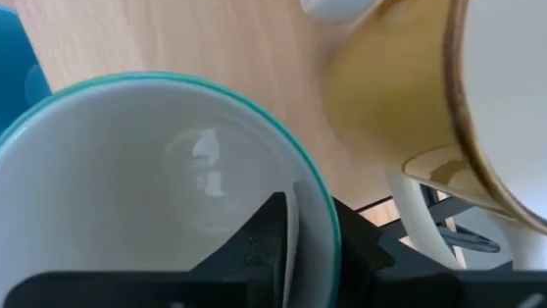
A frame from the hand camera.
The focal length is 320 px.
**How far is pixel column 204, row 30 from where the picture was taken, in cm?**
17.0 centimetres

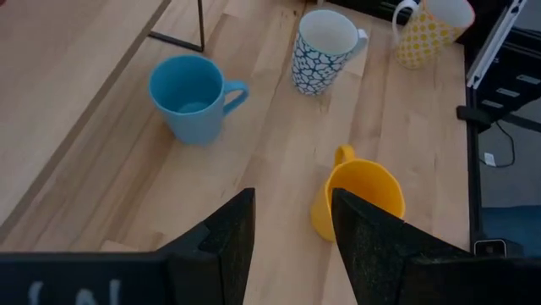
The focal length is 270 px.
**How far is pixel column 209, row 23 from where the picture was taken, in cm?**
48.5 centimetres

